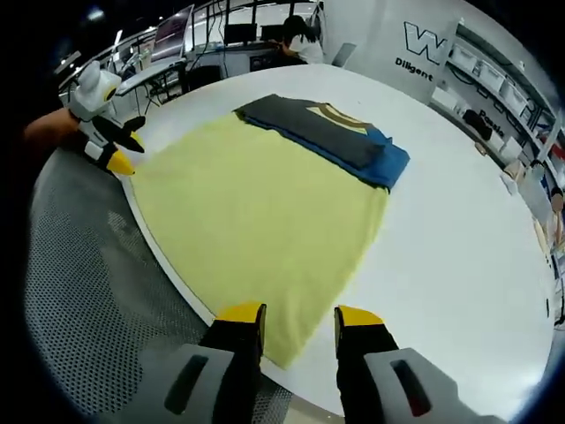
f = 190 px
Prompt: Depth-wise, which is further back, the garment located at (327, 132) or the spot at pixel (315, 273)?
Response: The garment located at (327, 132) lies farther out.

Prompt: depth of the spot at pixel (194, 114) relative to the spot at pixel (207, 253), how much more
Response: Around 168 mm, I think.

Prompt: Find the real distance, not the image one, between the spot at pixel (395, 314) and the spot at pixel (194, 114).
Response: About 521 mm.

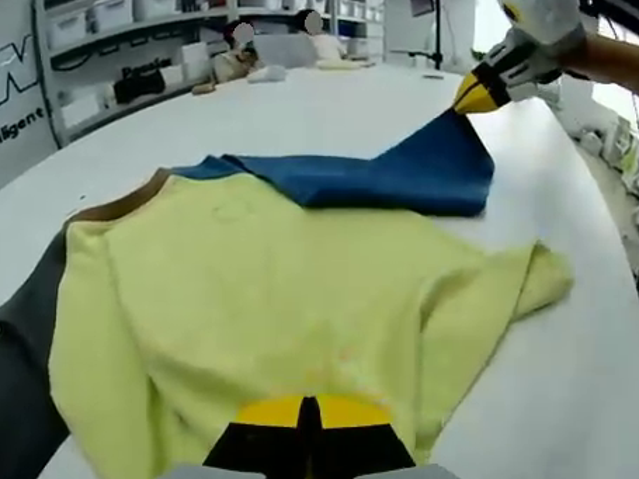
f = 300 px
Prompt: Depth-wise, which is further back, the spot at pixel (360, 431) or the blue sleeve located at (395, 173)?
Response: The blue sleeve located at (395, 173) lies farther out.

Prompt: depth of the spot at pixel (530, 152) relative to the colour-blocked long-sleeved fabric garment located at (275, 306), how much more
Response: Around 227 mm, I think.

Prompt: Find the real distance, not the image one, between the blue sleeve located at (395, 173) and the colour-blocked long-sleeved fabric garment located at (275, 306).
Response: About 178 mm.

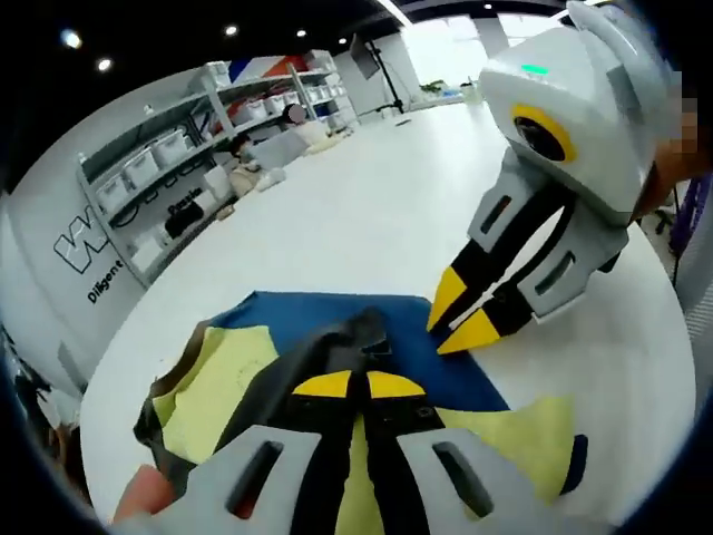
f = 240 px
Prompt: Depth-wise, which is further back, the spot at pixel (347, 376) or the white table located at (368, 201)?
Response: The white table located at (368, 201) lies farther out.

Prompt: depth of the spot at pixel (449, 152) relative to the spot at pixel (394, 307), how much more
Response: Around 265 mm, I think.

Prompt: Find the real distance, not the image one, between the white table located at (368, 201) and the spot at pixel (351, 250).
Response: About 131 mm.

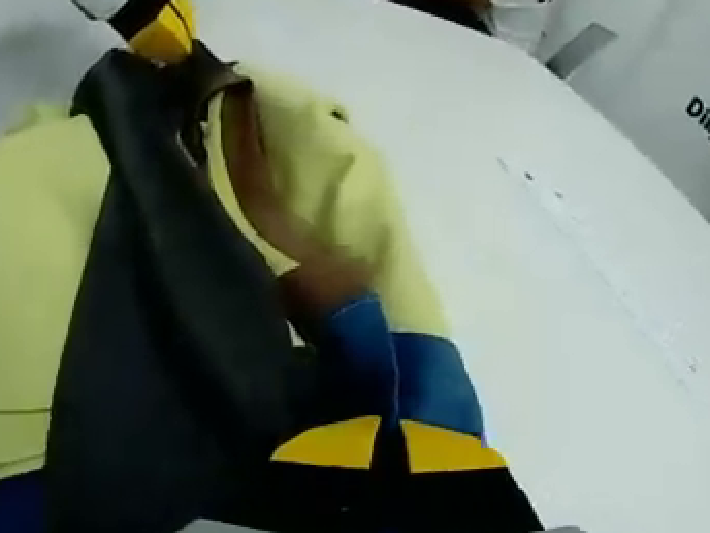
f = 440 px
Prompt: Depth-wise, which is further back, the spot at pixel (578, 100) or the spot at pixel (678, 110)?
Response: The spot at pixel (678, 110) lies farther out.

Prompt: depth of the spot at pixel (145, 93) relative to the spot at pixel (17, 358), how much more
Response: Around 78 mm, I think.

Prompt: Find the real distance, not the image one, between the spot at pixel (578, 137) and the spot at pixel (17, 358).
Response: About 674 mm.

